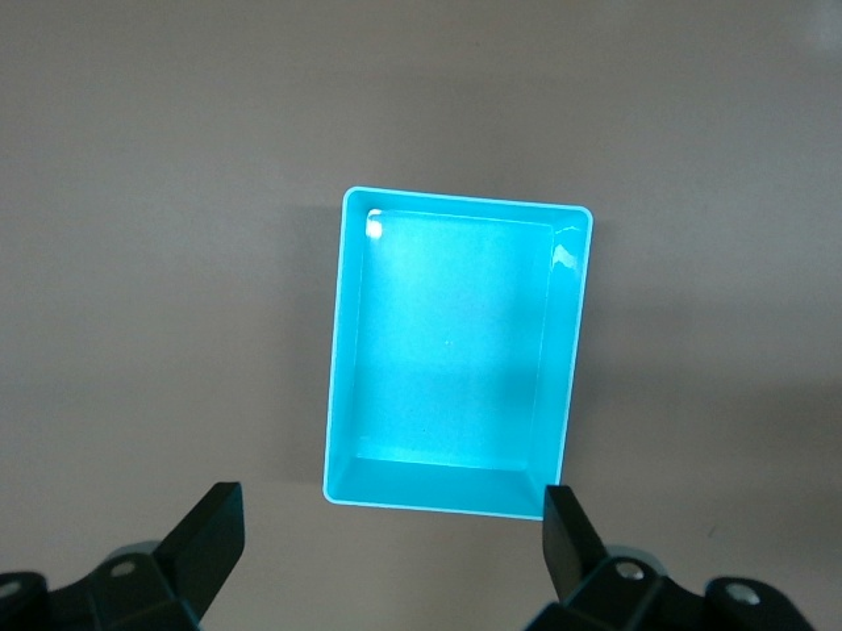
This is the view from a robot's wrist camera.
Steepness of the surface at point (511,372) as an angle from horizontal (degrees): 0
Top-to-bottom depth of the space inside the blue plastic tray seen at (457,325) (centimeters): 9.4
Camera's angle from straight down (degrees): 6
